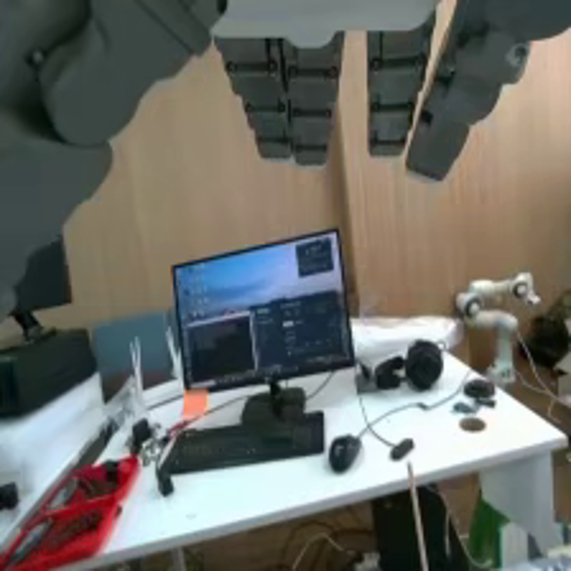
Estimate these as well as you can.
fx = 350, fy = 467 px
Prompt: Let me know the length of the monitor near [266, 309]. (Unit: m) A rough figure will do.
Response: around 0.53 m

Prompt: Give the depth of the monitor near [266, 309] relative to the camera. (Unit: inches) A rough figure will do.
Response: Maybe 43 in.

